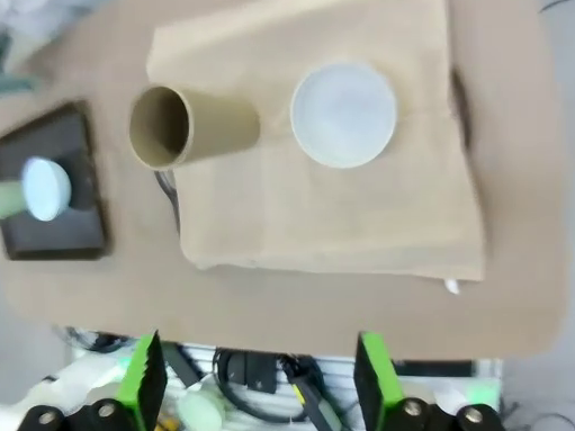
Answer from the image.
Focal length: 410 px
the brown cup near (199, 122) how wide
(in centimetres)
6.9

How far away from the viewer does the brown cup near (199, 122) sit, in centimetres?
37.3

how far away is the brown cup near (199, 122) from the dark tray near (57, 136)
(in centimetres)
46.5

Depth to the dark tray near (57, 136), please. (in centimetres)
70.3

